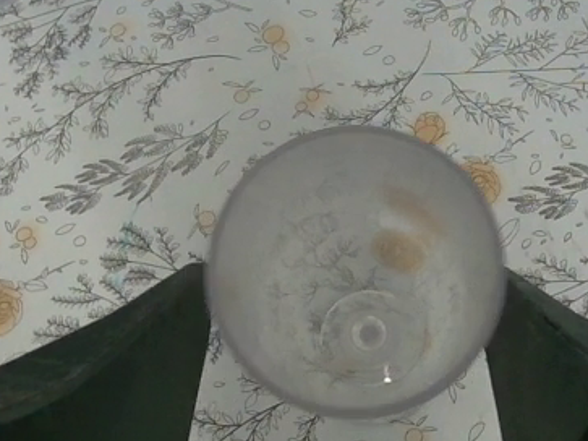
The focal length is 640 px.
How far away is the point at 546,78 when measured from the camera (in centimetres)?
34.0

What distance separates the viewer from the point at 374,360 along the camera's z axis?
109 millimetres

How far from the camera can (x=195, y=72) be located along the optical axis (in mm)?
370

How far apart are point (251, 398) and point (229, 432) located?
0.75 inches

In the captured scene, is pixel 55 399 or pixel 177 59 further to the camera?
pixel 177 59

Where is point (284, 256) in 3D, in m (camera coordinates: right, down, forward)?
(-0.002, 0.007, 0.115)

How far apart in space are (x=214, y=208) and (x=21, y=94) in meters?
0.139

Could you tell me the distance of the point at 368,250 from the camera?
0.115 meters

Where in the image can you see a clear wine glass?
(353,269)

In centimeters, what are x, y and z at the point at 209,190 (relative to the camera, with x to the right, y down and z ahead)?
(-4.5, -1.6, 34.8)

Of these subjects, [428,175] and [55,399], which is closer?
[55,399]

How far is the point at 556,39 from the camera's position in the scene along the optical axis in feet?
1.132

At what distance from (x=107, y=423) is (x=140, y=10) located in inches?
13.27

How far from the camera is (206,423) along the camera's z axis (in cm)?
31.5

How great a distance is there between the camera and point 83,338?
0.340 ft

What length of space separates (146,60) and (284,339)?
0.301 metres

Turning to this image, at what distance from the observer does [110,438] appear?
9.7 centimetres

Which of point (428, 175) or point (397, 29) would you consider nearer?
point (428, 175)
